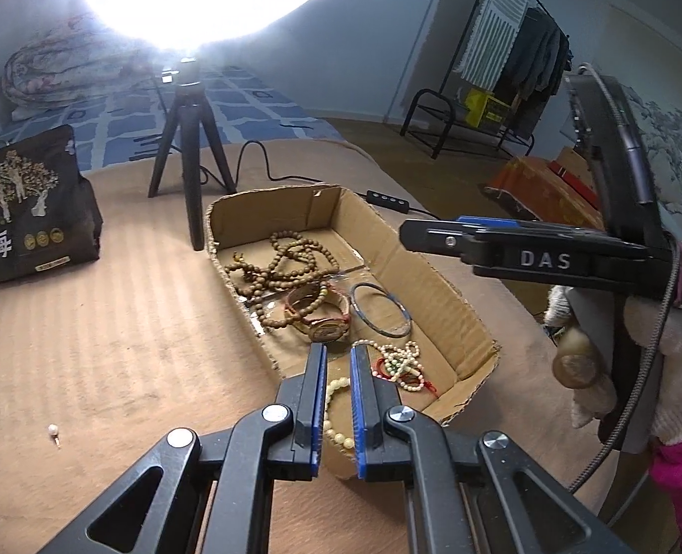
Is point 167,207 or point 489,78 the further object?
point 489,78

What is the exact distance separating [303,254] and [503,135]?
2.650m

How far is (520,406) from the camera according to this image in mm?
270

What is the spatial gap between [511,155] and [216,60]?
9.113 ft

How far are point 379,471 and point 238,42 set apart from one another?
1.667 meters

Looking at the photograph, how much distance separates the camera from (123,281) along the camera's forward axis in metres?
0.248

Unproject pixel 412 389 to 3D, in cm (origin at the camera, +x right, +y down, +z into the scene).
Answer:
(6.2, 9.7, 24.6)

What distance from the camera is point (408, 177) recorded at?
4.630 feet

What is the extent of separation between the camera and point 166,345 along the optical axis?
8.72 inches

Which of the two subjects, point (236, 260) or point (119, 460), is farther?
point (236, 260)

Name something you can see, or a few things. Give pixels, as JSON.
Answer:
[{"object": "cream bracelet", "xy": [338, 438]}, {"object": "clothes rack", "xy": [431, 93]}]

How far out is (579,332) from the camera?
0.131m

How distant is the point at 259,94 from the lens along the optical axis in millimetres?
832

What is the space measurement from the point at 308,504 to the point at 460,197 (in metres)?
1.506

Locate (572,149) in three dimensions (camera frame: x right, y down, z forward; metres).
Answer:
(1.364, -0.746, 1.308)

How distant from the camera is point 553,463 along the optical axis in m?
0.227

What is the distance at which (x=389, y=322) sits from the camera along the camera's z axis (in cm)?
29.9

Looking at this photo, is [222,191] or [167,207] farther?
[222,191]
